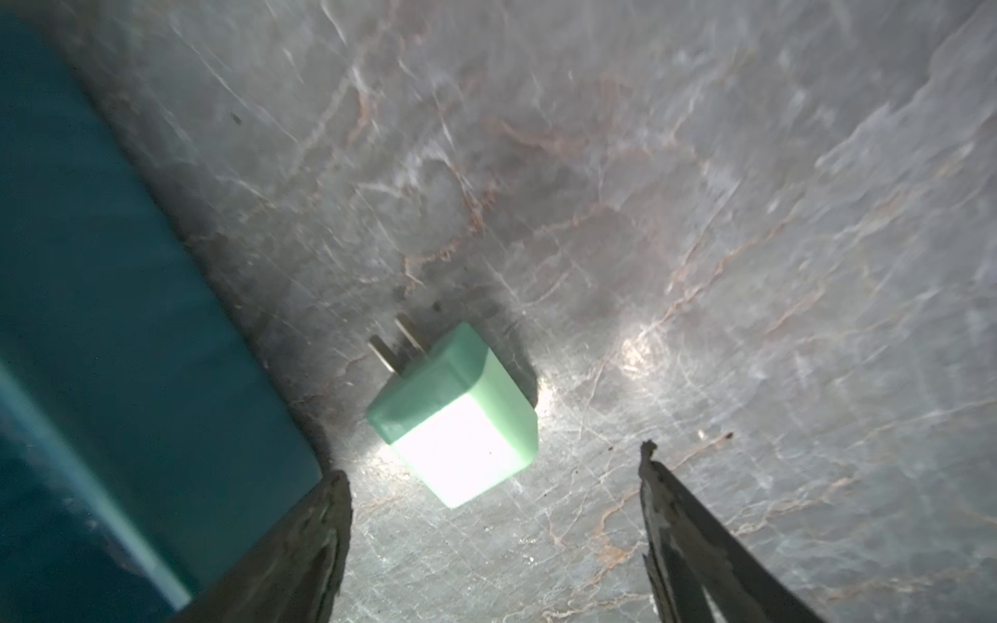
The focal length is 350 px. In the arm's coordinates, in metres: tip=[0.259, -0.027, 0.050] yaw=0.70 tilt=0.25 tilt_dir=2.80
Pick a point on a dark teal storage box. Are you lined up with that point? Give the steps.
Dark teal storage box: at (157, 459)
Going straight down, the gripper lands at: (499, 464)
Error right in the picture ~ -0.087 m
Error up in the picture ~ 0.013 m
Picture right, in the arm's axes = (cos(yaw), sin(yaw)) = (cos(0.70), sin(0.70)) = (0.765, 0.644)
Picture up, in the arm's axes = (-sin(yaw), cos(yaw)) = (-0.644, 0.765)
Move = error right * picture right + error up * picture up = -0.087 * (0.765, 0.644) + 0.013 * (-0.644, 0.765) = (-0.075, -0.046) m
Target = tip + move = (0.259, -0.027) + (-0.075, -0.046) = (0.184, -0.073) m
Distance to move = sqrt((-0.075)**2 + (-0.046)**2) = 0.088 m
Lined up (within 0.02 m)? 0.088 >= 0.02, so no
